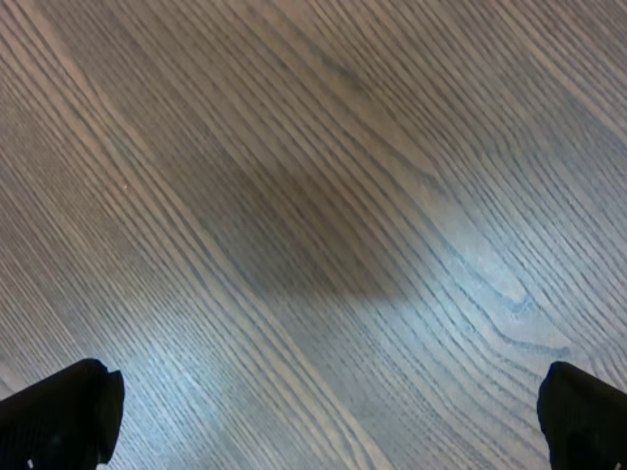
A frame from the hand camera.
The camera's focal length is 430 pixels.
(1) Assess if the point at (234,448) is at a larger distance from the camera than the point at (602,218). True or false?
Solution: true
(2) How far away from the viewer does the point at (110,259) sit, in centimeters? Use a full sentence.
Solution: The depth of the point at (110,259) is 26.2 cm.
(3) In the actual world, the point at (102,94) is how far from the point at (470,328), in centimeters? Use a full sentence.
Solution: distance from the point at (102,94) to the point at (470,328) is roughly 25.7 cm
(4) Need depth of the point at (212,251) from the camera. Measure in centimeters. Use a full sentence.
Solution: The distance from the camera to the point at (212,251) is 25.5 cm.
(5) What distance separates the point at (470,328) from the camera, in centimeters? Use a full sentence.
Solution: Seen from the camera, the point at (470,328) lies at a depth of 24.0 cm.
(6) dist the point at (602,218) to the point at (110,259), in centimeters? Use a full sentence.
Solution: A straight line from the point at (602,218) to the point at (110,259) would be 28.6 cm long.
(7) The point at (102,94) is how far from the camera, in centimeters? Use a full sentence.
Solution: The point at (102,94) appears at a camera distance of 25.5 cm.
